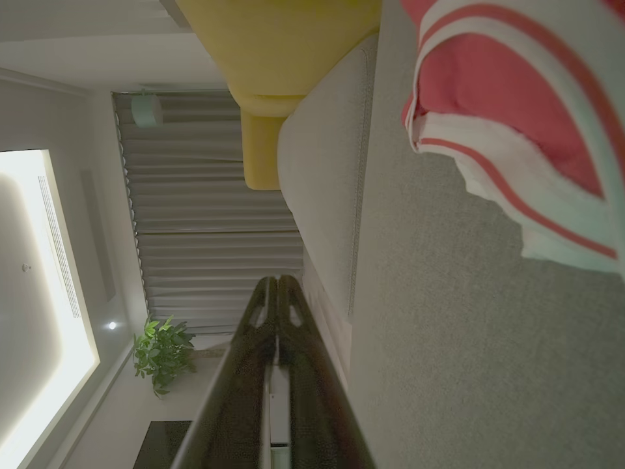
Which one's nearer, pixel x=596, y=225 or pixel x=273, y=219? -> Pixel x=596, y=225.
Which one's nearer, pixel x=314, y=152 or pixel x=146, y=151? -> Pixel x=314, y=152.
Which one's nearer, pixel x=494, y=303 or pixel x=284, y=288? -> Pixel x=284, y=288.
